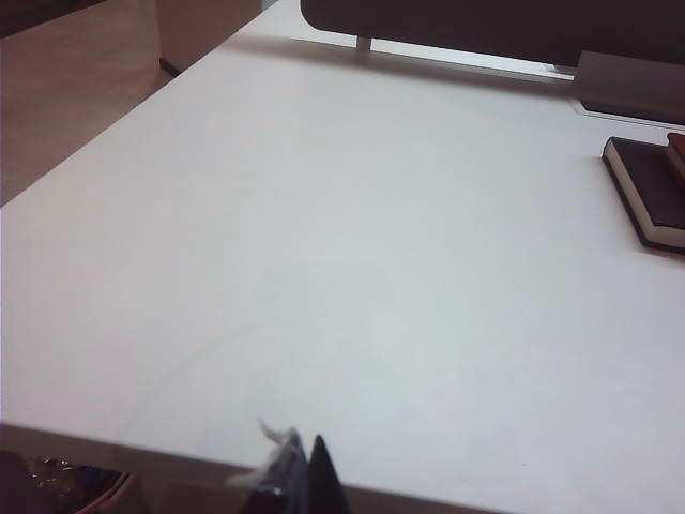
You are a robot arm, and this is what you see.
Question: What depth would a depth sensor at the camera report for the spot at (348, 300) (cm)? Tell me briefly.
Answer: About 30.9 centimeters from the camera.

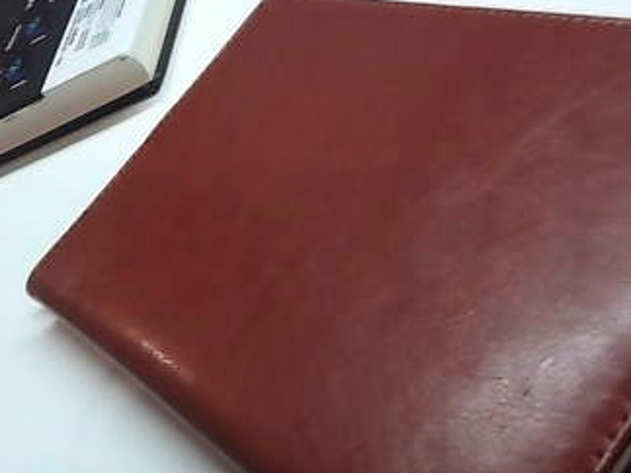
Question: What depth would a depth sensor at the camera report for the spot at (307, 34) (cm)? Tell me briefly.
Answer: About 31.2 centimeters from the camera.

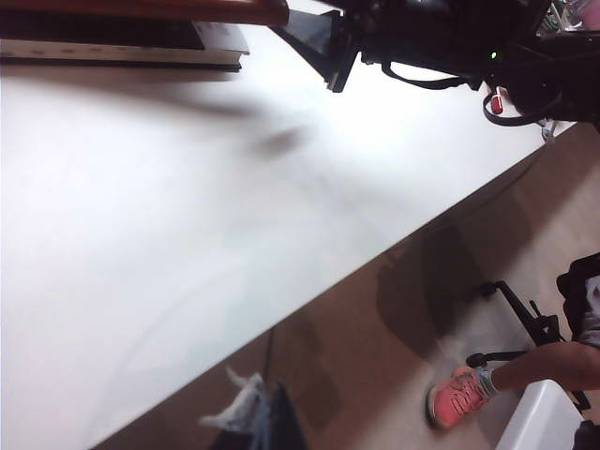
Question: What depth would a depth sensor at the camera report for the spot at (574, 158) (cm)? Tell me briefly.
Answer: About 324.8 centimeters from the camera.

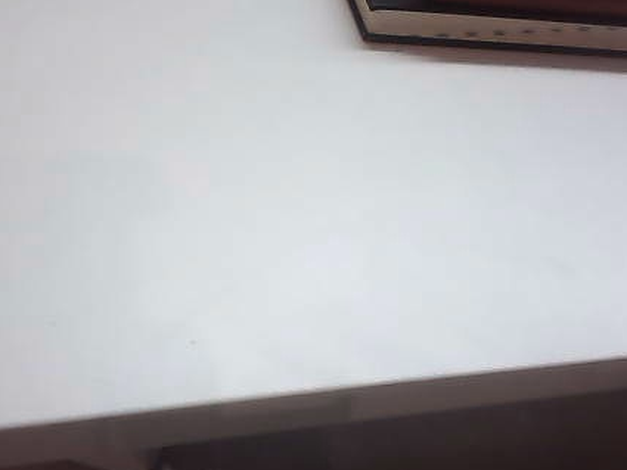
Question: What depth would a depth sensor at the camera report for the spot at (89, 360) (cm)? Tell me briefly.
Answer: About 22.4 centimeters from the camera.

